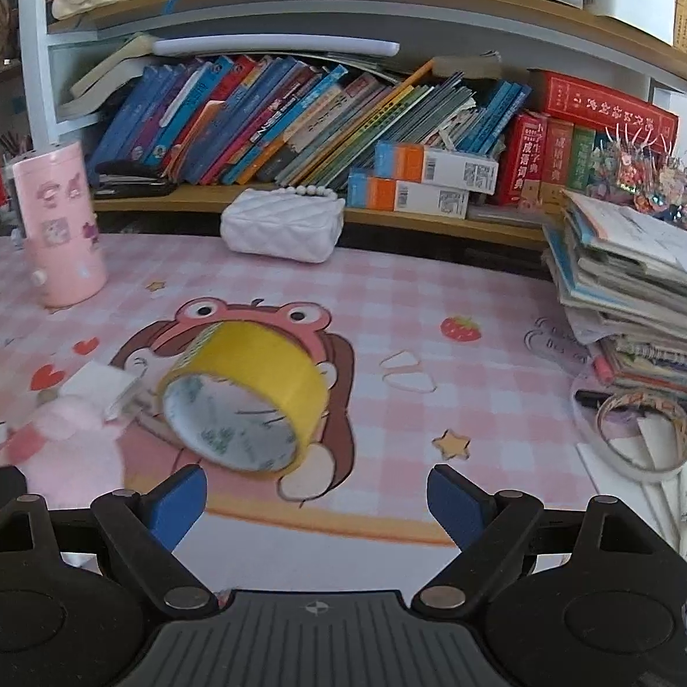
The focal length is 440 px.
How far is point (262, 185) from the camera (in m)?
0.57
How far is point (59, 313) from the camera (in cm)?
39.2
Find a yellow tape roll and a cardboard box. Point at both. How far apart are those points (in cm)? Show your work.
Yellow tape roll: at (214, 399), depth ≈ 28.3 cm
Cardboard box: at (412, 163), depth ≈ 45.3 cm
Difference in the image plane ≈ 31.2 cm
Depth difference = 45.3 - 28.3 = 17.0 cm
Total distance = √(difference in the image plane² + depth difference²) = √(31.2² + 17.0²) = 35.5 cm
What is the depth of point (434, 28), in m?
0.45
